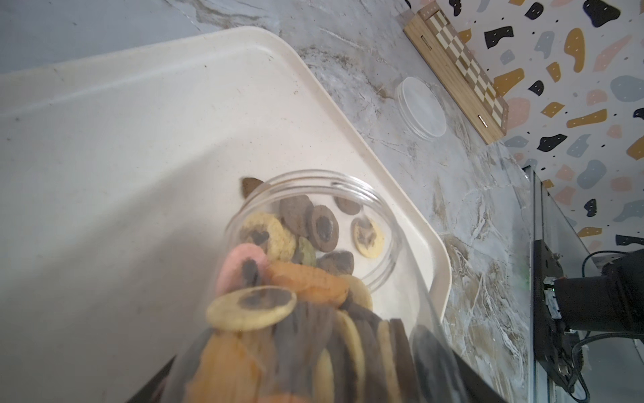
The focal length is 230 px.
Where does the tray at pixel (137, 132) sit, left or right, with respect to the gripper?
left

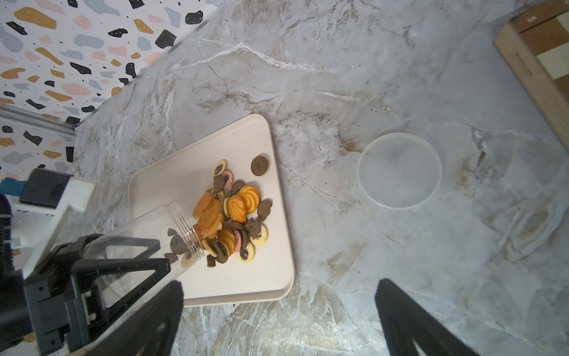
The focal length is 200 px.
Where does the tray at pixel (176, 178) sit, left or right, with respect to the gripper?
left

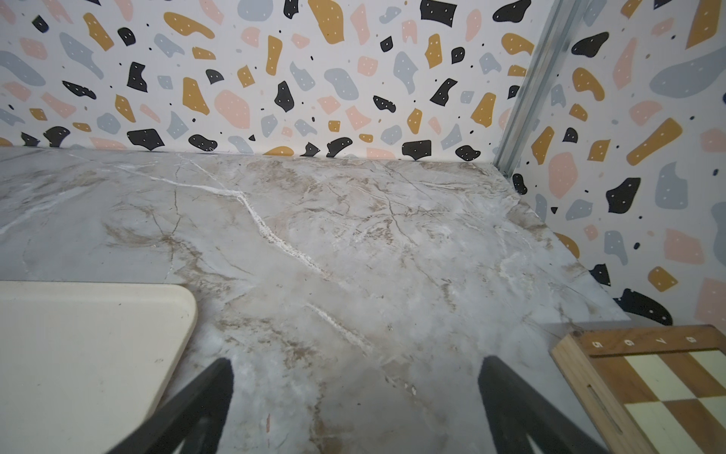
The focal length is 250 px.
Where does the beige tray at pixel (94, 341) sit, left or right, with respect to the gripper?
left

